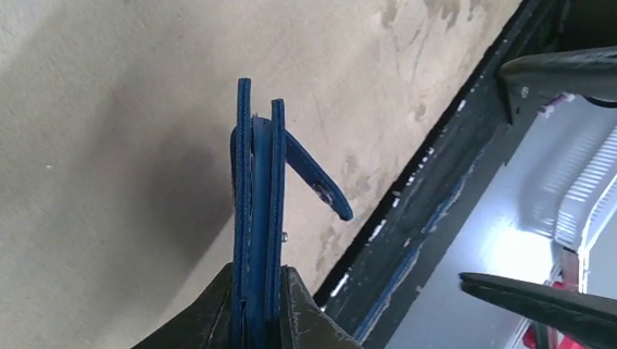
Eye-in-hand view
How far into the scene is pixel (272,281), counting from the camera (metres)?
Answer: Its depth is about 0.104 metres.
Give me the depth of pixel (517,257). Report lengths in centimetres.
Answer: Maybe 58.8 centimetres.
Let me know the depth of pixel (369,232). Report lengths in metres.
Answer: The camera is 0.321 metres from pixel (369,232).
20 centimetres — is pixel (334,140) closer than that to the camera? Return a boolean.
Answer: False
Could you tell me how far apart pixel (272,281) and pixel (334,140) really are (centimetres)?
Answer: I'd say 16.4 centimetres.
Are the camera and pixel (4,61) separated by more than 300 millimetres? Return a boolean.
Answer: False
